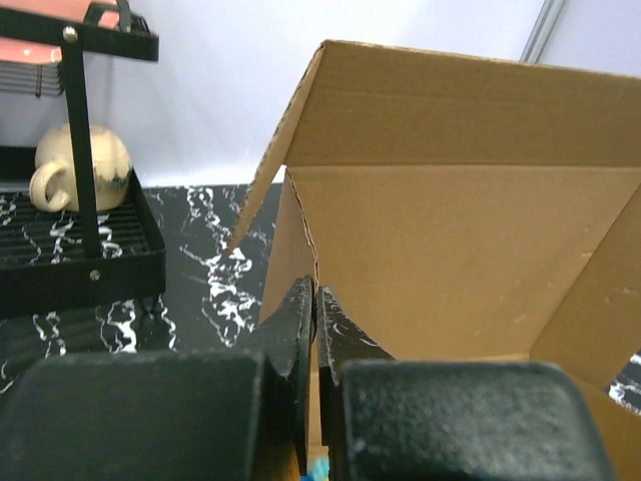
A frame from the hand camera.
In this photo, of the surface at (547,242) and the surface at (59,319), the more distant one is the surface at (59,319).
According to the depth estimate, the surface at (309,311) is 0.107 m from the camera.
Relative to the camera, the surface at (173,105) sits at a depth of 0.551 m.
